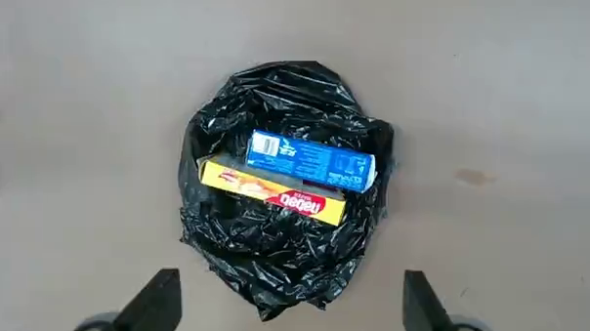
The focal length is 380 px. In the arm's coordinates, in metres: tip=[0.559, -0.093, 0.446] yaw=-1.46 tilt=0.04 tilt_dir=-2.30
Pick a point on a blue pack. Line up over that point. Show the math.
Blue pack: pixel (344, 168)
Where the gripper would land: (305, 145)
Gap right in the picture ~ 0.057 m
Gap up in the picture ~ -0.033 m
Picture right, in the arm's axes = (cos(yaw), sin(yaw)) = (cos(-1.46), sin(-1.46)) = (0.111, -0.994)
Picture up, in the arm's axes = (-sin(yaw), cos(yaw)) = (0.994, 0.111)
Move = gap right * picture right + gap up * picture up = 0.057 * (0.111, -0.994) + (-0.033) * (0.994, 0.111) = (-0.026, -0.060) m
Target = tip + move = (0.559, -0.093) + (-0.026, -0.060) = (0.533, -0.153) m
Length of the move = sqrt((-0.026)**2 + (-0.060)**2) = 0.065 m
Already lined up (within 0.02 m)? 0.065 >= 0.02, so no
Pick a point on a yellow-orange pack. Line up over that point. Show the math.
Yellow-orange pack: pixel (317, 202)
Where the gripper would land: (305, 145)
Gap right in the picture ~ 0.017 m
Gap up in the picture ~ -0.074 m
Picture right, in the arm's axes = (cos(yaw), sin(yaw)) = (cos(-1.46), sin(-1.46)) = (0.111, -0.994)
Picture up, in the arm's axes = (-sin(yaw), cos(yaw)) = (0.994, 0.111)
Move = gap right * picture right + gap up * picture up = 0.017 * (0.111, -0.994) + (-0.074) * (0.994, 0.111) = (-0.072, -0.025) m
Target = tip + move = (0.559, -0.093) + (-0.072, -0.025) = (0.487, -0.118) m
Length of the move = sqrt((-0.072)**2 + (-0.025)**2) = 0.076 m
Already lined up (within 0.02 m)? 0.076 >= 0.02, so no
